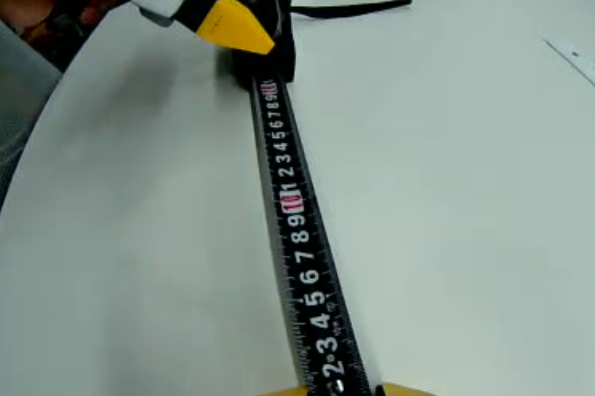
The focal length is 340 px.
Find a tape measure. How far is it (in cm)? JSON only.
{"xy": [320, 330], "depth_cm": 12.2}
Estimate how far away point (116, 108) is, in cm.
22.4
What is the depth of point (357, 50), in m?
0.250
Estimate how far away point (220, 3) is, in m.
0.153
